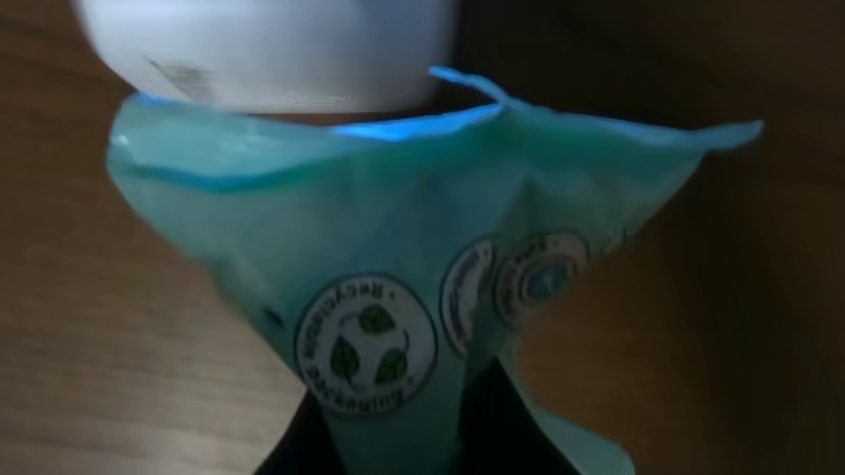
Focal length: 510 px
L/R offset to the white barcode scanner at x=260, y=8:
Left 1 in.
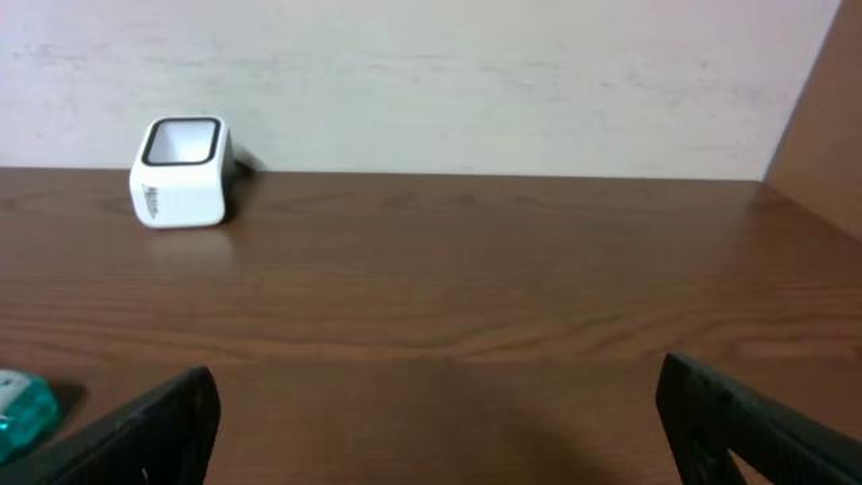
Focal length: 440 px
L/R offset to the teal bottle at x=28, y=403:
Left 9 in.
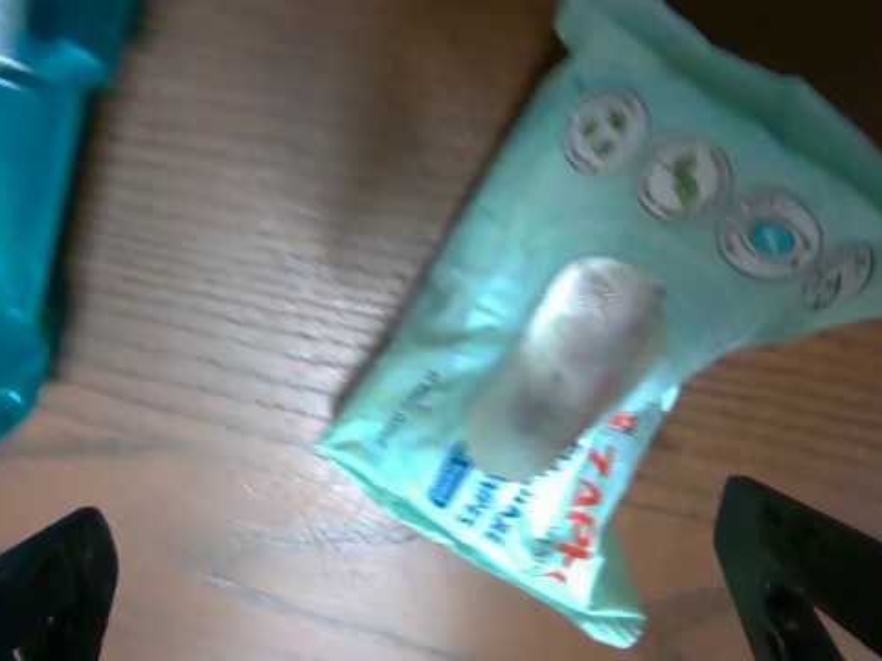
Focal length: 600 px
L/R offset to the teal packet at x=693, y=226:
Right 2 in.
